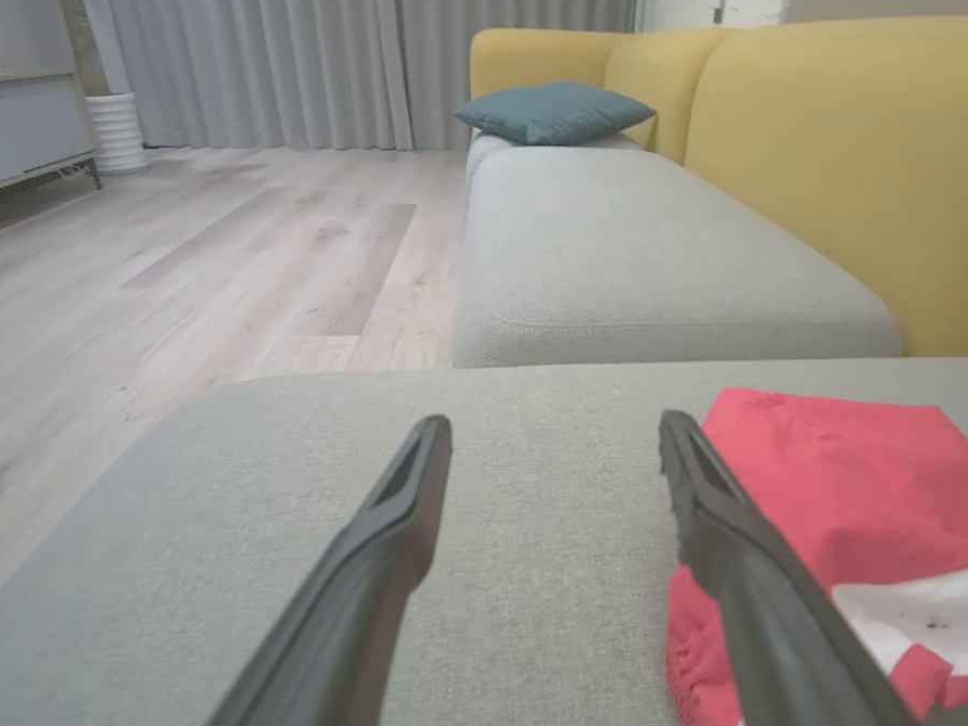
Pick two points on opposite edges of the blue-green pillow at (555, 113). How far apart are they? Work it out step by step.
Real size ~ 64.7 cm
Edges: (455, 113), (653, 113)
Size in pixels = 653 - 455 = 198 px
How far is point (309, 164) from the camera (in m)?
2.936
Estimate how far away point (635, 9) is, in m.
3.128
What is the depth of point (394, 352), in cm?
119.3
